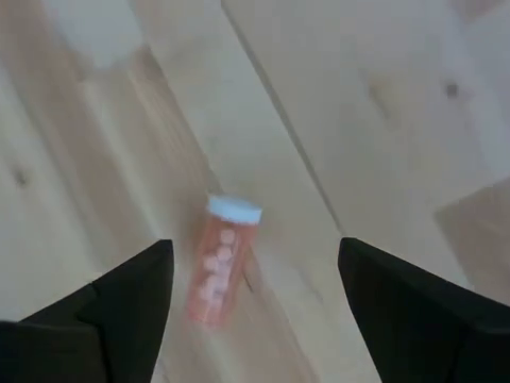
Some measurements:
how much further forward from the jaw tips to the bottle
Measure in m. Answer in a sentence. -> For the fingertips to be even with the bottle, the arm must advance 0.066 metres.
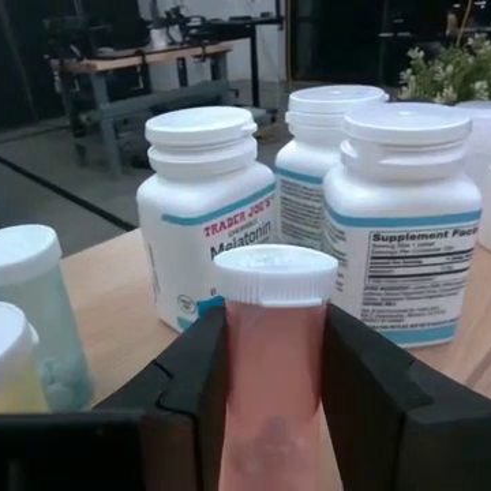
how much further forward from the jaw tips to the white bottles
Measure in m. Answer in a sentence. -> For the fingertips to be even with the white bottles, the arm must advance 0.034 metres.
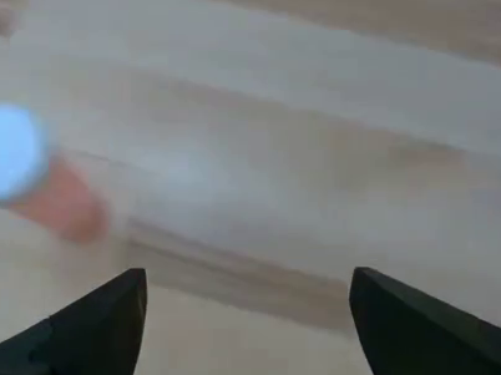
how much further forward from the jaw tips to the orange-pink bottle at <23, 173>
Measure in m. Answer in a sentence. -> For the fingertips to be even with the orange-pink bottle at <23, 173>, the arm must advance 0.006 metres.
